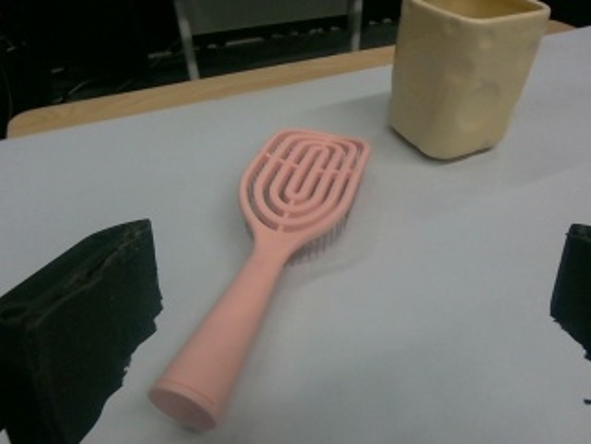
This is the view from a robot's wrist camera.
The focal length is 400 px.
point (106, 248) range from camera (meters) ... 0.076
point (115, 346)–point (337, 50) distance (meters) ... 2.237
which farther point (72, 84) vs the cup ... point (72, 84)
pixel of the hairbrush ... (283, 243)
